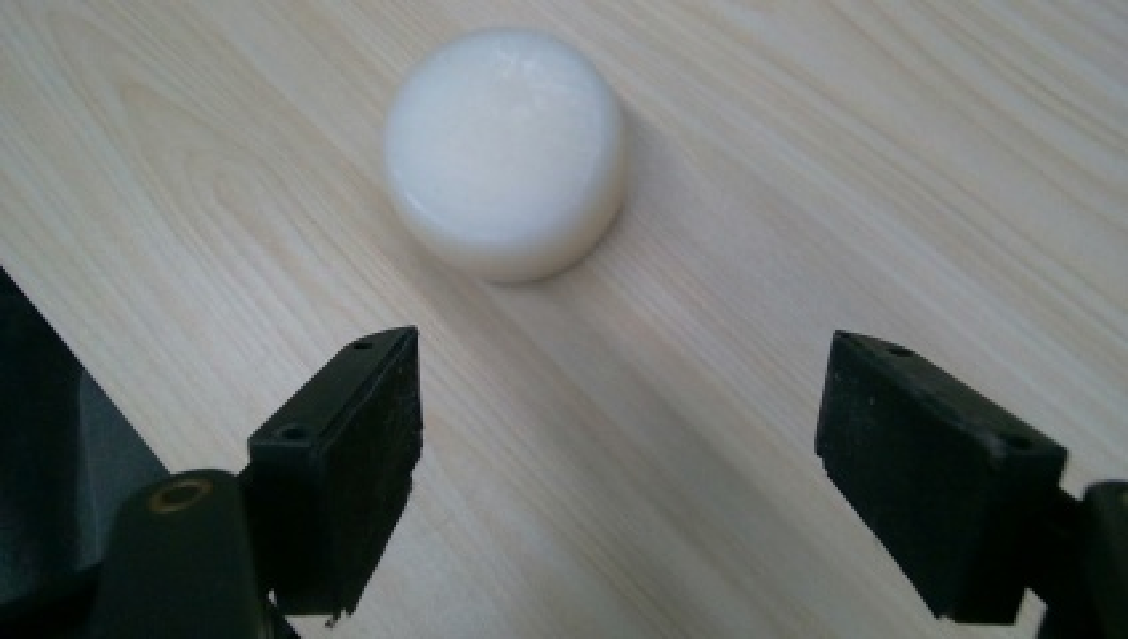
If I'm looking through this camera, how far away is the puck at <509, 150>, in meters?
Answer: 0.144
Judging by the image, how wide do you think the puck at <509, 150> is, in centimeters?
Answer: 6.5
